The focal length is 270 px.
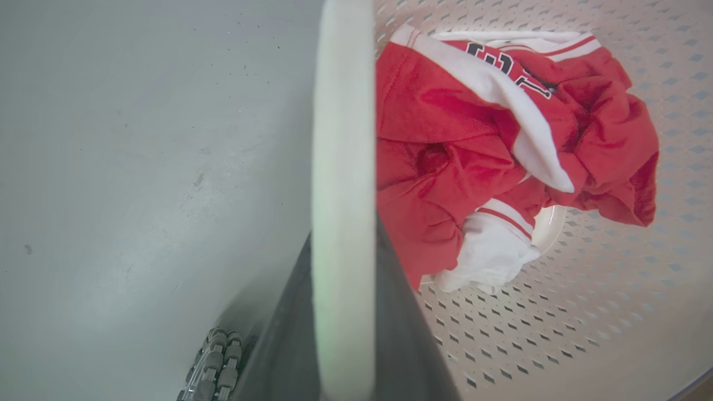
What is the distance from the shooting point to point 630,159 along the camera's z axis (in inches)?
6.99

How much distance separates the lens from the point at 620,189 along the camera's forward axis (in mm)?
188

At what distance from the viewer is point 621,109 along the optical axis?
17.9 cm

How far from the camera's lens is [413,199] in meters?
0.183

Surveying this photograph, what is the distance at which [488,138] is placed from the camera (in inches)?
7.29

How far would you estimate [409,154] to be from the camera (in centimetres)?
20.0

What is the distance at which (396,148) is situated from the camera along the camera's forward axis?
0.198 metres

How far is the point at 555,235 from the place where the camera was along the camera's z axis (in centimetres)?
28.2
